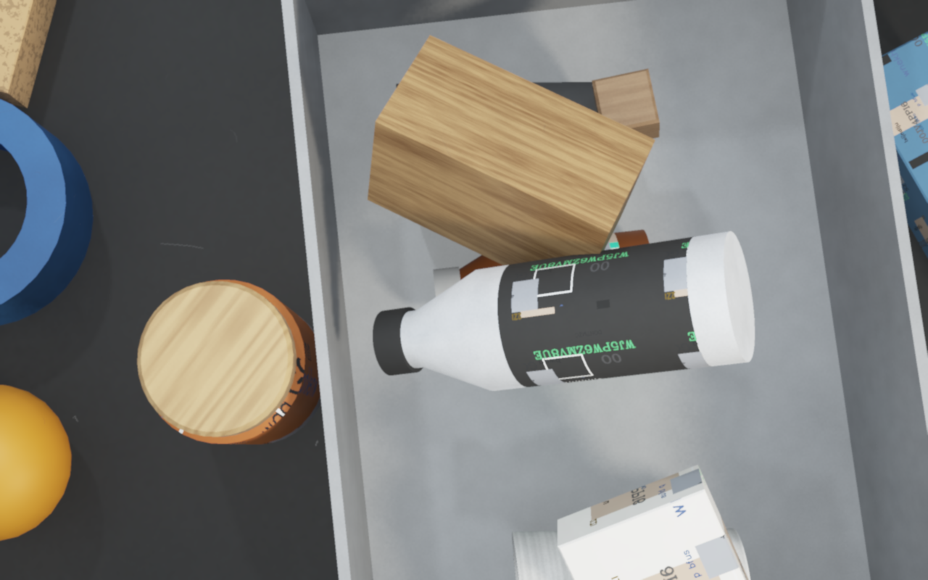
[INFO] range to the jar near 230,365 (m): 0.57
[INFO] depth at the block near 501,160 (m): 0.56
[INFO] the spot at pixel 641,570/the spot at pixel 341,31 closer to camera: spot at pixel 641,570
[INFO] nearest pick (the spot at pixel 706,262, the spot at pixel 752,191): spot at pixel 706,262
